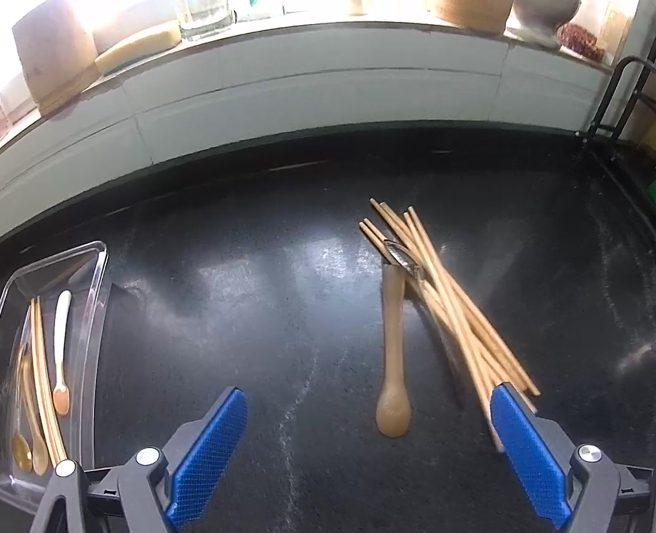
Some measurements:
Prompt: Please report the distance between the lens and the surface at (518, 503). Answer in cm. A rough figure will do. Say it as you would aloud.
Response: Seventeen centimetres

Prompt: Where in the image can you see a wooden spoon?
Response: (394, 358)

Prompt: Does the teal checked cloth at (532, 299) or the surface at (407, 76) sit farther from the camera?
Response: Not found

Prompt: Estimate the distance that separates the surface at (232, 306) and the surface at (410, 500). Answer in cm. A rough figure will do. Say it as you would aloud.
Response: Twenty-two centimetres

